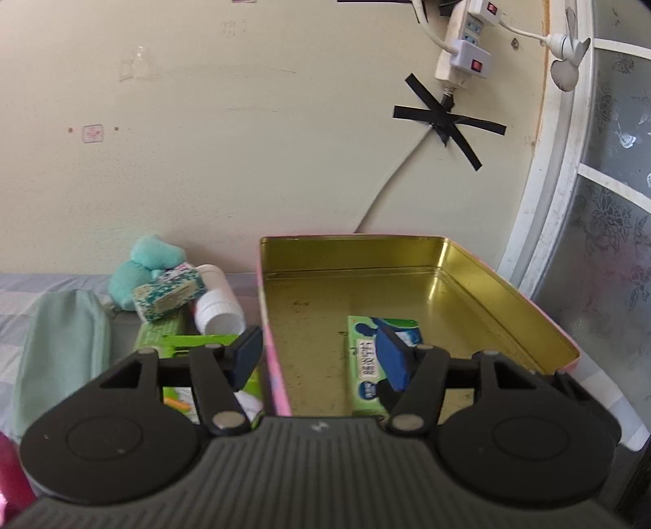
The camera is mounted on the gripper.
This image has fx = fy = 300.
- am i right that the green medicine box at pixel (x=366, y=362) is further from camera than the point at (x=145, y=144)
- No
- What's the z-distance of the pink tin at pixel (x=468, y=301) from the camera? Reply in plain English.
- From where the picture was taken, the pink tin at pixel (x=468, y=301) is about 42 centimetres away.
- distance from camera to the point at (x=531, y=311)? Reply in plain English.
- The depth of the point at (x=531, y=311) is 30 centimetres.
- Please determine whether the point at (x=94, y=138) is closer to the camera than the point at (x=518, y=173).
- Yes
- Depth to the point at (x=447, y=75), please. Reply in plain English.
- The distance from the camera to the point at (x=447, y=75) is 34 centimetres.
- What's the range from the camera to the point at (x=184, y=209)? Reply in plain English.
- The camera's distance to the point at (x=184, y=209) comes out to 39 centimetres.
- Distance of the point at (x=305, y=260) from the lens? Reply in plain English.
- From the lens, the point at (x=305, y=260) is about 43 centimetres away.
